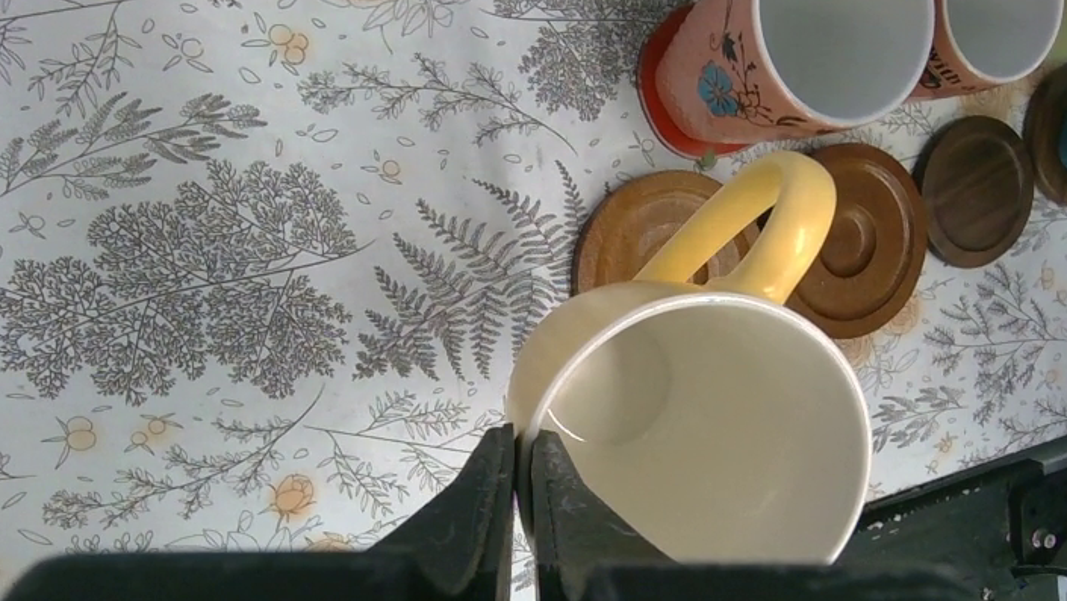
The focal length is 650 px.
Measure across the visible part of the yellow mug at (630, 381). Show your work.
True size ~ 7.3 cm
Endpoints: (508, 400), (839, 351)
Apparent size = sqrt((839 - 508)**2 + (400 - 351)**2) = 335 px
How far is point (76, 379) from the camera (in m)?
0.279
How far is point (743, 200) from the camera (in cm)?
15.5
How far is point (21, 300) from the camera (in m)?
0.269
